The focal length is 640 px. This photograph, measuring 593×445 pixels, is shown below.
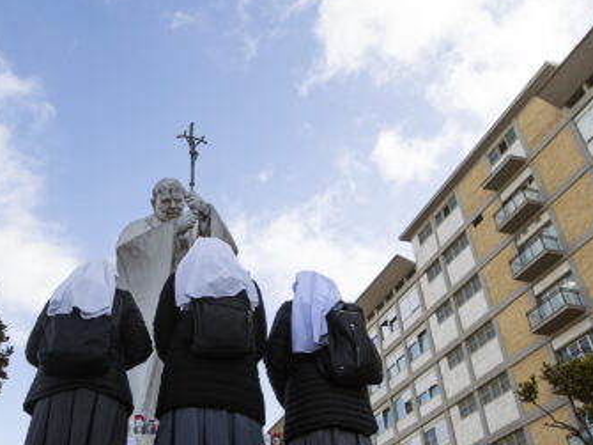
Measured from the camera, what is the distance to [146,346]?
11.3ft

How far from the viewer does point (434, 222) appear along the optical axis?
3698 centimetres

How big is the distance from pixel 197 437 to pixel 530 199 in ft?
91.8

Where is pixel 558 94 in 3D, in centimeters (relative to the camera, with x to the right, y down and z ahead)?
(1050, -514, 2920)

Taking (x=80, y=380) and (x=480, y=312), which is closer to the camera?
(x=80, y=380)

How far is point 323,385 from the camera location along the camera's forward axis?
3460mm

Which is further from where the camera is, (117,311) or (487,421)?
(487,421)

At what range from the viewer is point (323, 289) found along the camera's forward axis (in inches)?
144

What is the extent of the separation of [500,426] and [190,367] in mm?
28007

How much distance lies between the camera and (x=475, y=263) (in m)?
32.7

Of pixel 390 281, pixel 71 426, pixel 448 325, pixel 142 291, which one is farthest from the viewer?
pixel 390 281

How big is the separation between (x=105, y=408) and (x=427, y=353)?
1315 inches

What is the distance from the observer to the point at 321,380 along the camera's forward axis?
348cm

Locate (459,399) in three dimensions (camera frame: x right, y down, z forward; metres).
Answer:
(7.45, 8.49, 31.62)

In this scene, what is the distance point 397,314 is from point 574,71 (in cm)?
1638

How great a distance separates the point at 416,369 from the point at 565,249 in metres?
11.4

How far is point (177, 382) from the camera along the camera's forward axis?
3222 mm

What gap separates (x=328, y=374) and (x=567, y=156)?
2752 cm

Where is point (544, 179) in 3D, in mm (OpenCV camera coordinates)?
(10189, -1670, 29585)

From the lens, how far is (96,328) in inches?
121

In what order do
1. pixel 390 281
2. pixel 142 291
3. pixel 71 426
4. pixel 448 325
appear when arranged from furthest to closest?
pixel 390 281
pixel 448 325
pixel 142 291
pixel 71 426

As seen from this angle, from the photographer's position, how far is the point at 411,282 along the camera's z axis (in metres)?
38.2

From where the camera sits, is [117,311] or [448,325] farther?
[448,325]
